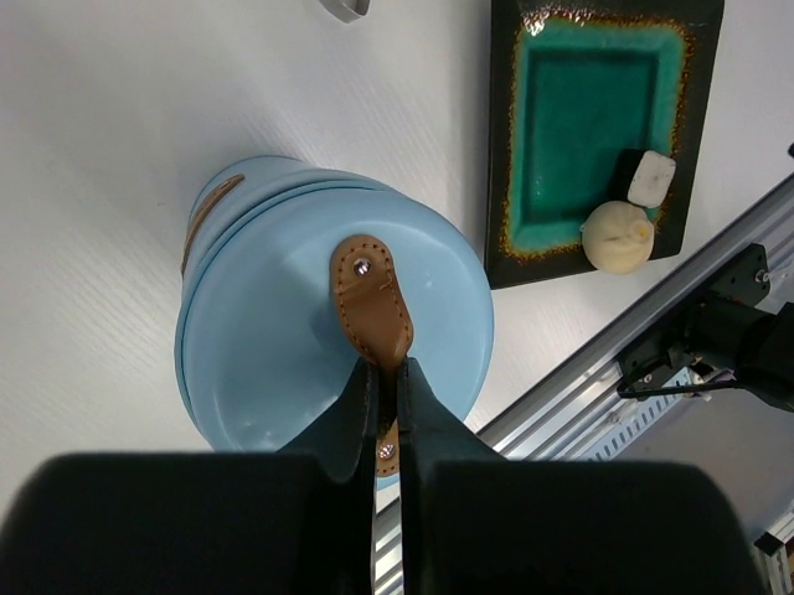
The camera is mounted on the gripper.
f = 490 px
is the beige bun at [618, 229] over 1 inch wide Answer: Yes
